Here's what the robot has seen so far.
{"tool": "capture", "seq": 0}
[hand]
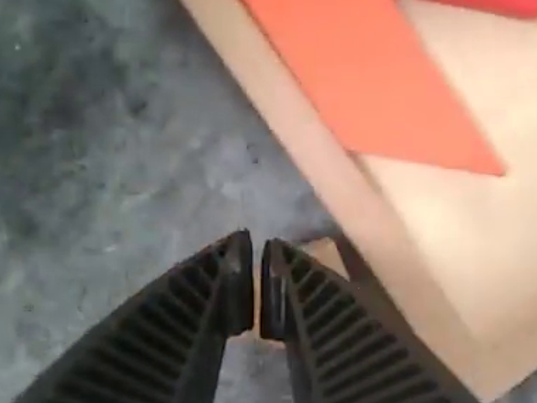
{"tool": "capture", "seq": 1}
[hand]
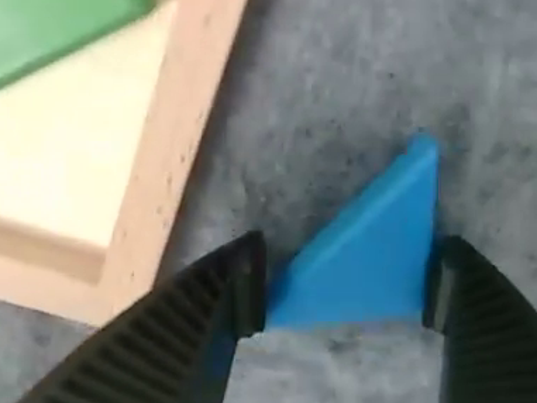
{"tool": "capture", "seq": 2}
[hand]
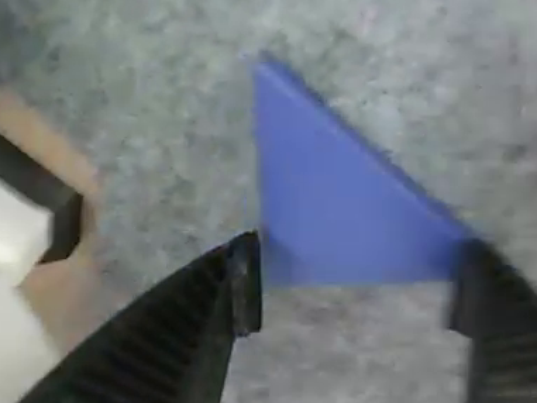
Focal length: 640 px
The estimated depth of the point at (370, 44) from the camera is 10.6 cm.
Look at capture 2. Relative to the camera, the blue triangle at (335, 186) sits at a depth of 11.8 cm.
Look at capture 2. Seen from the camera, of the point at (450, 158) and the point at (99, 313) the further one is the point at (99, 313).
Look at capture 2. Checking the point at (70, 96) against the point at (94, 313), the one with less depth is the point at (70, 96).
